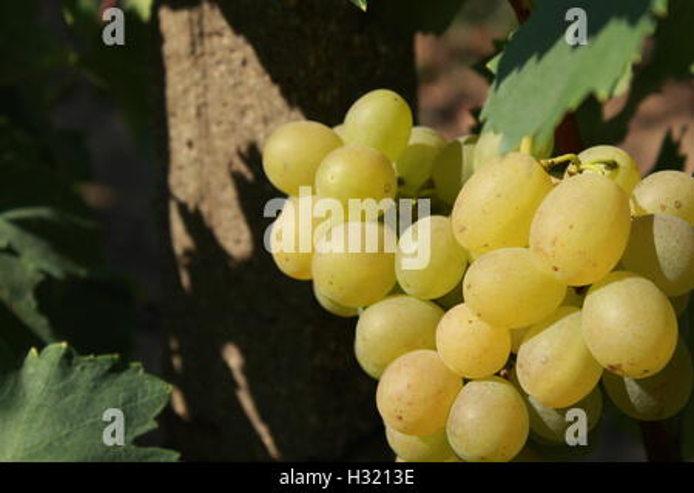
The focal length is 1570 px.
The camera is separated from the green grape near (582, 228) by twenty-eight centimetres.
